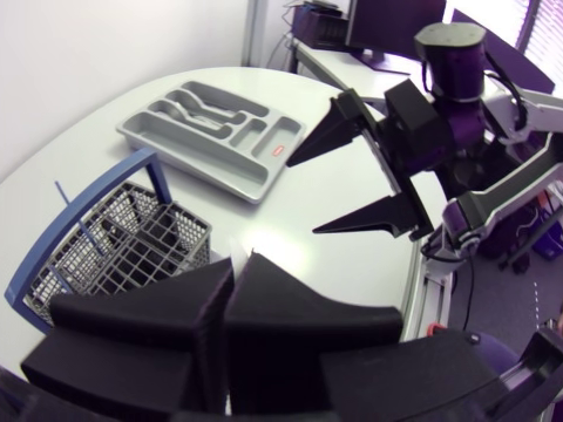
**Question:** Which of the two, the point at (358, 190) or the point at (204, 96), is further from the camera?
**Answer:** The point at (204, 96)

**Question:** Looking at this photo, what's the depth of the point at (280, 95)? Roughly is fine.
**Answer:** 771 millimeters

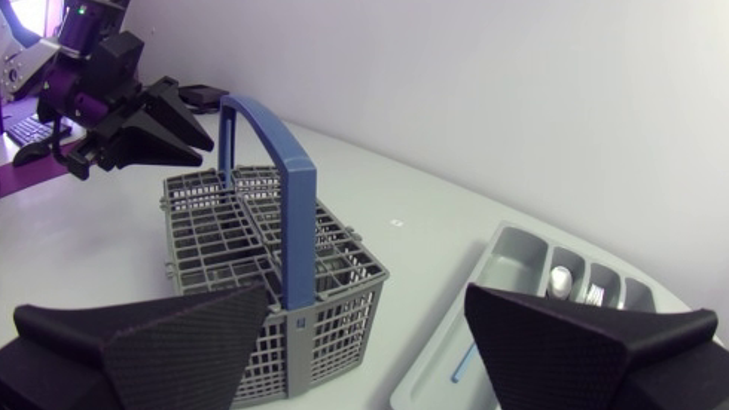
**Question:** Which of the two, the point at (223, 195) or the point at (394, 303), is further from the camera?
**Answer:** The point at (394, 303)

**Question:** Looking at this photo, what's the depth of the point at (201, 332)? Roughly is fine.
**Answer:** 64 millimeters

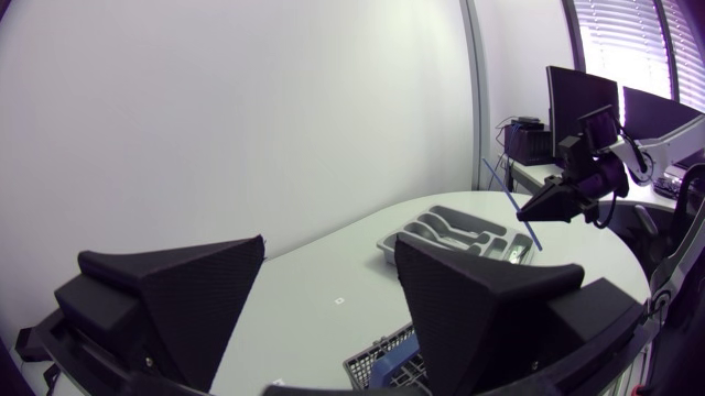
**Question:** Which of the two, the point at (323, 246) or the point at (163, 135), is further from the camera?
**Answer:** The point at (323, 246)

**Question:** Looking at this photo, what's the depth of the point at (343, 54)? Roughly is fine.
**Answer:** 719 millimeters

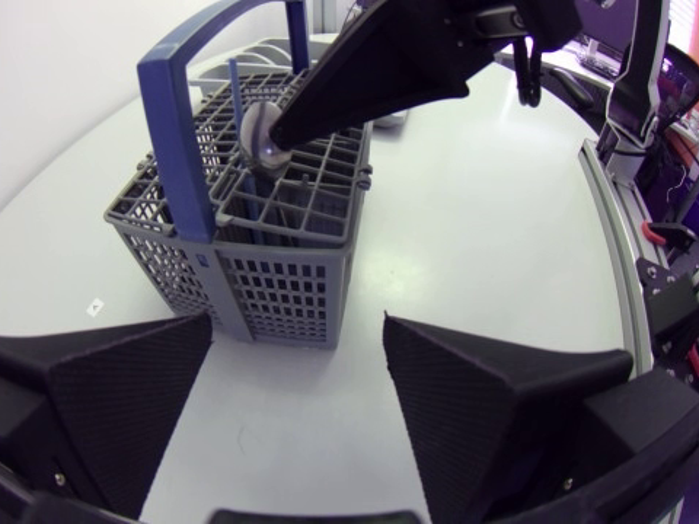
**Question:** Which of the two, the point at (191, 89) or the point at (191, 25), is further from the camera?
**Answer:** The point at (191, 89)

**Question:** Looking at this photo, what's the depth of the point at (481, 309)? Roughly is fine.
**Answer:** 270 millimeters

